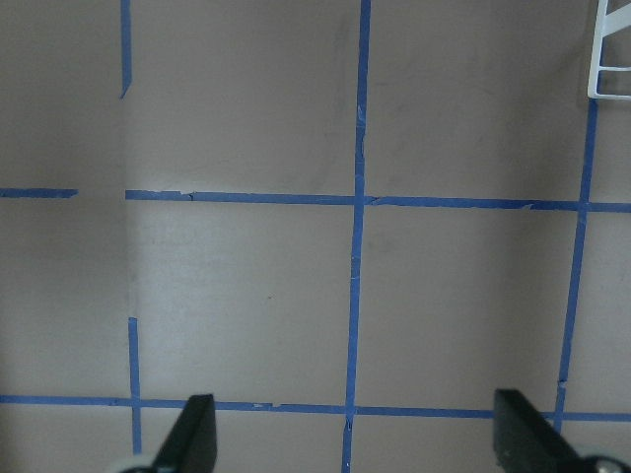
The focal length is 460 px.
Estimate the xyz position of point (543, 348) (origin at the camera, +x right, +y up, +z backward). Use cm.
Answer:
(25.2, -12.5, -51.0)

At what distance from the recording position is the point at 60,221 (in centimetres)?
49.7

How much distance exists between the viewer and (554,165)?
480 millimetres

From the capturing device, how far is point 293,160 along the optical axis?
0.484 meters

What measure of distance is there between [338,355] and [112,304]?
258 millimetres

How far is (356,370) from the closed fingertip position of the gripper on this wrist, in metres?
0.370

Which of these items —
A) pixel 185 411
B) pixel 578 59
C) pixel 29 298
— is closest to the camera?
pixel 185 411

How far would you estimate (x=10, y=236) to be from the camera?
0.501m

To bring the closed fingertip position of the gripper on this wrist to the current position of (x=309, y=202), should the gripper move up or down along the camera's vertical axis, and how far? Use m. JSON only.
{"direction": "up", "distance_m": 0.094}

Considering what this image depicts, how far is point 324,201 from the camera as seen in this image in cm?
49.0

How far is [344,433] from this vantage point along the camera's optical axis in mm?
529

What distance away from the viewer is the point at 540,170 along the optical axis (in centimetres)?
48.1

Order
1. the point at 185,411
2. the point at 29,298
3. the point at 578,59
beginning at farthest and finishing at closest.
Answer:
the point at 29,298 → the point at 578,59 → the point at 185,411

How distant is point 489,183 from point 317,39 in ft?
0.762

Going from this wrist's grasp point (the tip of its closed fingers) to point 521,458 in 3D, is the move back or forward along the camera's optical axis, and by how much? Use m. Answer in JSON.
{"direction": "back", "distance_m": 0.035}

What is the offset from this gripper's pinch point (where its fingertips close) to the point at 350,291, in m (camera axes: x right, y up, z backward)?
(0.024, -0.002, -0.344)

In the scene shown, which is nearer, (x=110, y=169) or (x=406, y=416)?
(x=110, y=169)

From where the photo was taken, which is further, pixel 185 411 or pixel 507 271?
pixel 507 271

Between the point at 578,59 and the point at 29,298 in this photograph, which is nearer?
the point at 578,59

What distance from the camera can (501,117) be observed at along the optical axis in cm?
47.4

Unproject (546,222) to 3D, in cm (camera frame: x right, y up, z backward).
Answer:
(24.5, 1.5, -48.9)

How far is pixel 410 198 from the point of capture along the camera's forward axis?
0.488m

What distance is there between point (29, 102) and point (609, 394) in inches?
28.00

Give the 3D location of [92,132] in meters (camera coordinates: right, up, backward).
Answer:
(-0.237, 0.110, -0.483)

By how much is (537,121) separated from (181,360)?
463 millimetres

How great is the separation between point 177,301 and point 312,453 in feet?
0.774

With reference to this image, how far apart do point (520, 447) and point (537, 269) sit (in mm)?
415
